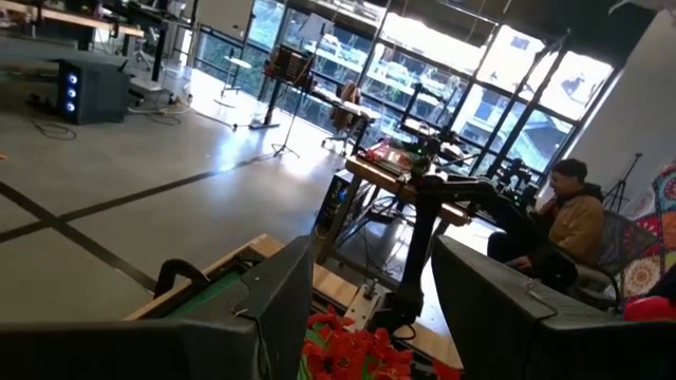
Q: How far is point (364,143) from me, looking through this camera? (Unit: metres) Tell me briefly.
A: Roughly 4.78 m from the viewpoint.
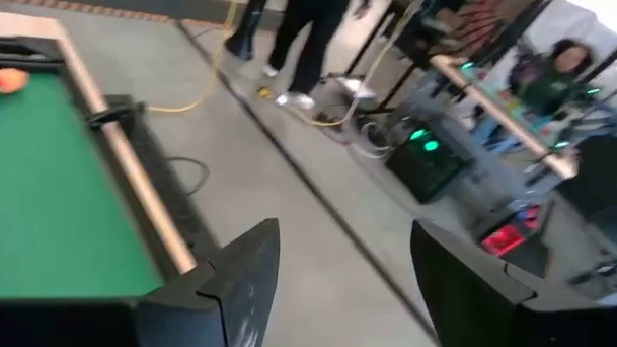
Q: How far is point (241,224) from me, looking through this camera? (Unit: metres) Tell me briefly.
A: Roughly 1.75 m from the viewpoint.
